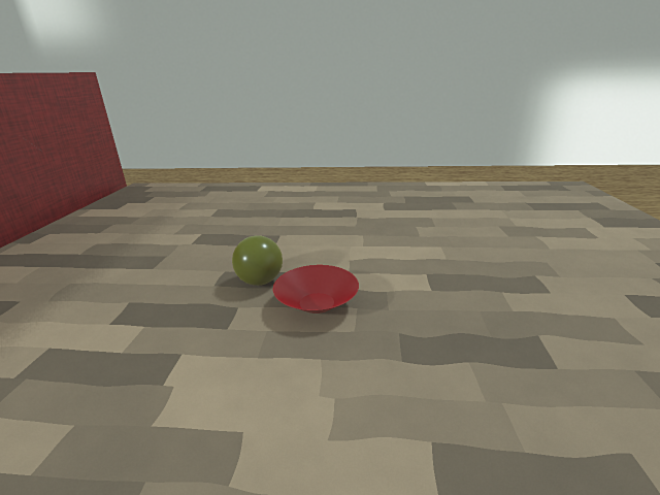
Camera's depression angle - 26 degrees
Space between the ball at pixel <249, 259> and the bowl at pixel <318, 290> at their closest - 0.012 m
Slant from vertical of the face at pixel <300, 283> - 50 degrees
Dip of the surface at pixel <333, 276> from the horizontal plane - 40 degrees
